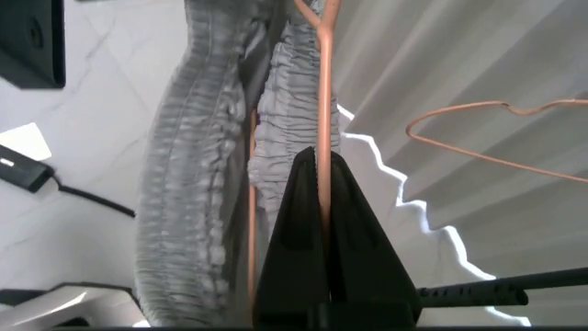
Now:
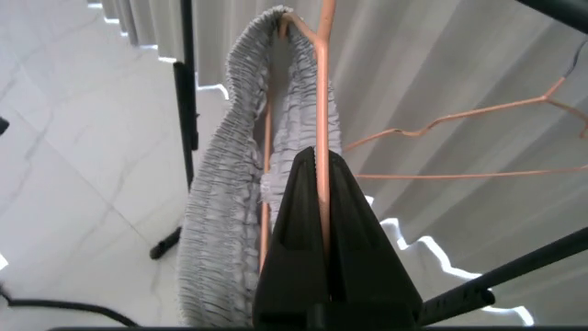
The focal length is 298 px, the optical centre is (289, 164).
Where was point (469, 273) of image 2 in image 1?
[483, 272]
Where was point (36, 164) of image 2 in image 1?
[94, 66]
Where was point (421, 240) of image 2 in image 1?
[445, 229]
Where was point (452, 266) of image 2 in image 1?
[468, 261]
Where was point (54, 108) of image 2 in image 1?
[117, 16]
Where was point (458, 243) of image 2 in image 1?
[484, 242]
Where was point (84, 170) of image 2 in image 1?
[136, 83]
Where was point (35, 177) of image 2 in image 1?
[92, 80]
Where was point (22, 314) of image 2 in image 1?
[69, 200]
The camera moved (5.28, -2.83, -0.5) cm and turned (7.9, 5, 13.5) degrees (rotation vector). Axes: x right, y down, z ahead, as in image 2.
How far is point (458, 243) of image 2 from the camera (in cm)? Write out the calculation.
In image 1: (484, 242)
Lens distortion: small
Corrected for the turn = (484, 242) rotated by (-7.9, -5, -13.5) degrees = (472, 237)
Shift in x = 472 - 458 = 14 px
Pixels from centre = 472 - 289 = 183 px
Depth = (focal length · move right - pixels from centre · move ahead) / shift = (298 · 5.28 - 183 · (-0.5)) / 14 = (1573.44 - (-91.5)) / 14 = 1664.94 / 14 = 118.9 cm
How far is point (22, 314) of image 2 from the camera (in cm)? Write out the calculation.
In image 1: (69, 200)
Lens distortion: small
Corrected for the turn = (69, 200) rotated by (-7.9, -5, -13.5) degrees = (38, 307)
Shift in x = 38 - 22 = 16 px
Pixels from centre = 38 - 289 = -251 px
Depth = (focal length · move right - pixels from centre · move ahead) / shift = (298 · 5.28 - (-251) · (-0.5)) / 16 = (1573.44 - 125.5) / 16 = 1447.94 / 16 = 90.5 cm
